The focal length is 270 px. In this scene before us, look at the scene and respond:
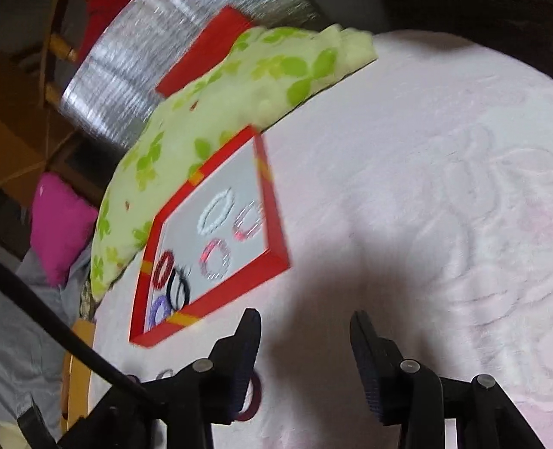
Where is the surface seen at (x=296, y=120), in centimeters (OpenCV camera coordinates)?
(2.7, -15.9, 37.9)

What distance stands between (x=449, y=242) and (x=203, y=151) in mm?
398

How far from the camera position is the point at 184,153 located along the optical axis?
439 mm

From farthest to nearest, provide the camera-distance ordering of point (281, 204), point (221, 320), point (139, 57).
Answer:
point (139, 57), point (281, 204), point (221, 320)

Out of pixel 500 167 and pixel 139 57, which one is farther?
pixel 139 57

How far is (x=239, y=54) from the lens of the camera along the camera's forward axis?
19.19 inches

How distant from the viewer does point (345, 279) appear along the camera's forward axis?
187 mm

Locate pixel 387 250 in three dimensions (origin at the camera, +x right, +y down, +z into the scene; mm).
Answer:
(79, 18, 176)

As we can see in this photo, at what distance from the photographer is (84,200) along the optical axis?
81.5 centimetres

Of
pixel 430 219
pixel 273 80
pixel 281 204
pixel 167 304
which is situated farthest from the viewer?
pixel 273 80

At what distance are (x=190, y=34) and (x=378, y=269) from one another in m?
0.979

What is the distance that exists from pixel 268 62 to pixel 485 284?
0.419m

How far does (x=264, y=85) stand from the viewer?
0.376m

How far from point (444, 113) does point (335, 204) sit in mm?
149

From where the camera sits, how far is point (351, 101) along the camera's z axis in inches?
12.46

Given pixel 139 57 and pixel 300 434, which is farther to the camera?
pixel 139 57

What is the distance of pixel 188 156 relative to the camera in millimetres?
439

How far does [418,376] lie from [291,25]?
0.969 m

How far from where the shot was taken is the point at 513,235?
0.118 meters

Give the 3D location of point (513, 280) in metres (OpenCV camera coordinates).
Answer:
(0.139, 0.030, 0.106)

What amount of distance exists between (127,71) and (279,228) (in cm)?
99.2

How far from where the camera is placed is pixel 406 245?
169 mm

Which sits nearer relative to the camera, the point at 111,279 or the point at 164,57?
the point at 111,279
